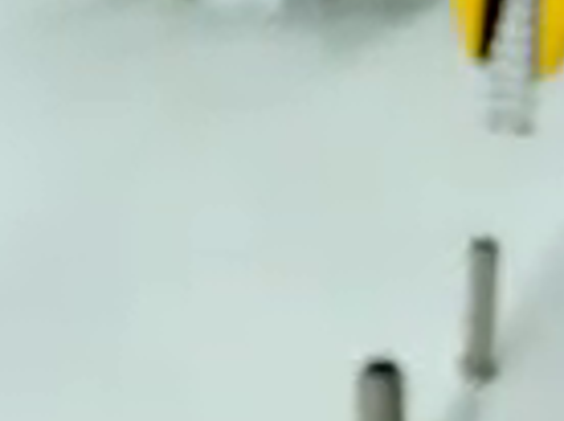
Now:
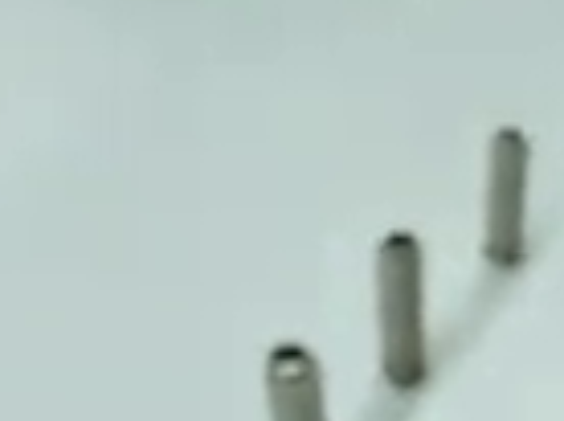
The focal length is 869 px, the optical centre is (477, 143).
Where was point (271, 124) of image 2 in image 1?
[224, 226]
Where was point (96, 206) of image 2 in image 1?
[45, 316]
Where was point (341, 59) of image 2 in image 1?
[292, 154]
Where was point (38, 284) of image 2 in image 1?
out of view
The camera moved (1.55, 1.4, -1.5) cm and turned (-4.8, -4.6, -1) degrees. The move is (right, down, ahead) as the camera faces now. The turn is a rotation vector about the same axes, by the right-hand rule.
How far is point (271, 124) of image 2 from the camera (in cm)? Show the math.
In image 1: (224, 226)
Lens distortion: too large to triangulate
Depth by eye ≈ 44.3 cm
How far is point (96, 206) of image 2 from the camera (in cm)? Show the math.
In image 1: (45, 316)
Lens distortion: too large to triangulate
Depth by eye ≈ 37.2 cm
